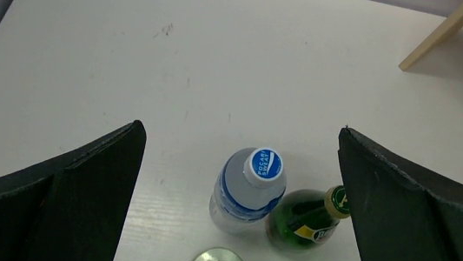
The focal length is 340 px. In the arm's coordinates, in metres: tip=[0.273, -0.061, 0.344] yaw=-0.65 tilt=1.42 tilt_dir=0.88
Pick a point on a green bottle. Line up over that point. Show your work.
Green bottle: pixel (306, 217)
Where the gripper would land: (192, 238)
Gap right in the image ≈ 0.107 m
Gap up in the image ≈ 0.008 m
Image right, in the arm's axes = (cos(yaw), sin(yaw)) = (cos(-0.65), sin(-0.65)) = (0.796, -0.605)
Image up, in the arm's axes = (-sin(yaw), cos(yaw)) = (0.605, 0.796)
Move = gap right × image right + gap up × image up = 0.107 × (0.796, -0.605) + 0.008 × (0.605, 0.796) = (0.090, -0.058) m
Target = tip + move = (0.273, -0.061) + (0.090, -0.058) = (0.363, -0.119) m
Length of the move = √(0.090² + (-0.058)²) = 0.107 m
Lined up already (within 0.02 m)? 0.107 ≥ 0.02, so no
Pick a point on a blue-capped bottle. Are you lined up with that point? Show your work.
Blue-capped bottle: pixel (250, 186)
Where the gripper would land: (192, 238)
Gap right in the image ≈ 0.037 m
Gap up in the image ≈ 0.021 m
Image right, in the arm's axes = (cos(yaw), sin(yaw)) = (cos(-0.65), sin(-0.65)) = (0.796, -0.605)
Image up, in the arm's axes = (-sin(yaw), cos(yaw)) = (0.605, 0.796)
Move = gap right × image right + gap up × image up = 0.037 × (0.796, -0.605) + 0.021 × (0.605, 0.796) = (0.042, -0.006) m
Target = tip + move = (0.273, -0.061) + (0.042, -0.006) = (0.315, -0.067) m
Length of the move = √(0.042² + (-0.006)²) = 0.042 m
Lined up (within 0.02 m)? 0.042 ≥ 0.02, so no
